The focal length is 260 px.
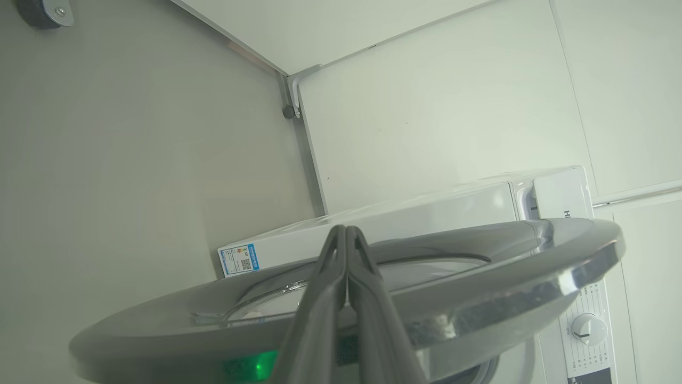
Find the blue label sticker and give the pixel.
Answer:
[240,260]

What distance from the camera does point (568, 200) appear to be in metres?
0.372
